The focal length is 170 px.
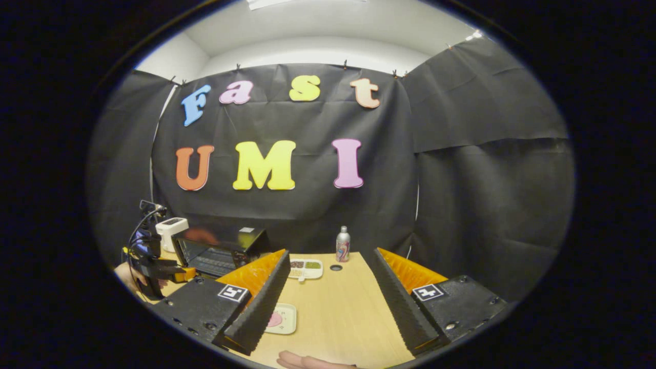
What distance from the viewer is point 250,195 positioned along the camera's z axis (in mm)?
812

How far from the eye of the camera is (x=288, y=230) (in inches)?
33.45

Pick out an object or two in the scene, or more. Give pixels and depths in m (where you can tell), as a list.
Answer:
- oven (221, 248): 0.404 m
- plate (288, 320)

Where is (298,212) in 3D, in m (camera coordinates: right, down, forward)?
(-0.165, 0.150, 0.856)

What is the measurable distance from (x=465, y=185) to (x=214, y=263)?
3.788 feet

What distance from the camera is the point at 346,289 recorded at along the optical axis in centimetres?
47.9

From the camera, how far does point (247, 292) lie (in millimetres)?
66

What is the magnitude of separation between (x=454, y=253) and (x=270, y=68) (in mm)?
1702

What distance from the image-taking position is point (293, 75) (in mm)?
850

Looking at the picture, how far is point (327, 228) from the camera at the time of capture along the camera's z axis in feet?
2.90

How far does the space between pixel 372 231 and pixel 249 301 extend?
0.92m

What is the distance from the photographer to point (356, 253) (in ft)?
2.54

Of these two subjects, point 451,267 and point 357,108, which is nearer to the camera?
point 451,267

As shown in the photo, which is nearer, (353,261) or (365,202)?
(353,261)

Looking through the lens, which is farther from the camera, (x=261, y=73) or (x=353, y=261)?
(x=261, y=73)

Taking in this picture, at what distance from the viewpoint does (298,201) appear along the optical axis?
85.7 cm

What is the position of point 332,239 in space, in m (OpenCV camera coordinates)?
(0.022, 0.330, 0.889)

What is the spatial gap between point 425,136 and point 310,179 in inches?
28.62
